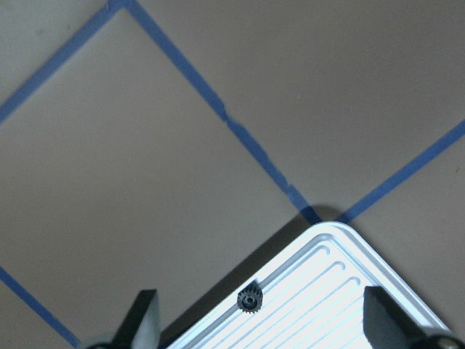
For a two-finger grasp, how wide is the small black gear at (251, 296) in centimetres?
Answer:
2.4 cm
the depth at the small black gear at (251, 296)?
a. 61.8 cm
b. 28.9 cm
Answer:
b
